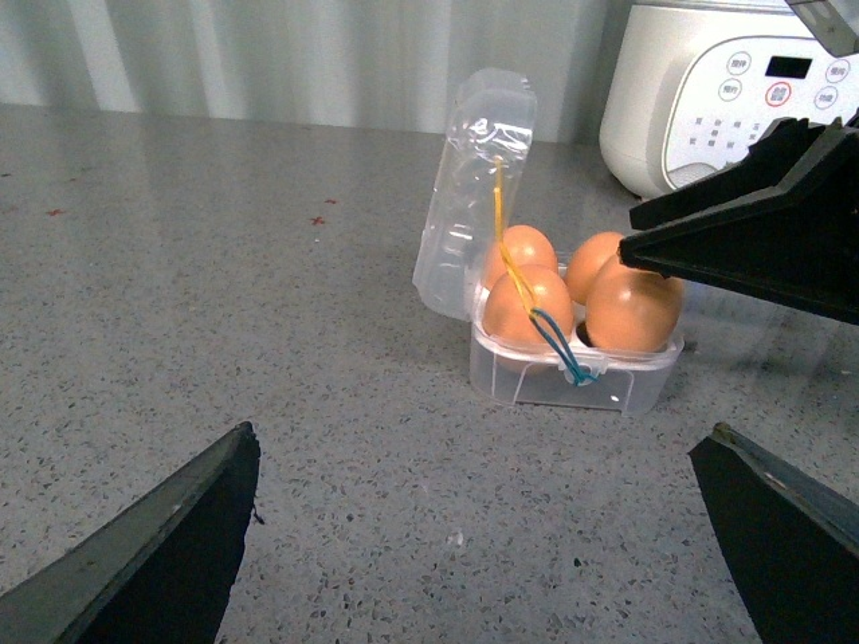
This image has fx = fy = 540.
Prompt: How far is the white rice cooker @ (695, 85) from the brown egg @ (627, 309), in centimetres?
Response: Roughly 29.3 centimeters.

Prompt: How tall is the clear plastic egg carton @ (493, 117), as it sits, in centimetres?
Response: I'd say 14.0 centimeters.

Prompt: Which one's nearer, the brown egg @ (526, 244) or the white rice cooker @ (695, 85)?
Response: It's the brown egg.

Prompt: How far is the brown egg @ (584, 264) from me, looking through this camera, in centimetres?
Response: That's 28.2 centimeters.

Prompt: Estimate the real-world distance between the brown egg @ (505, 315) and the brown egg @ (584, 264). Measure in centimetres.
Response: Best guess: 6.9 centimeters.

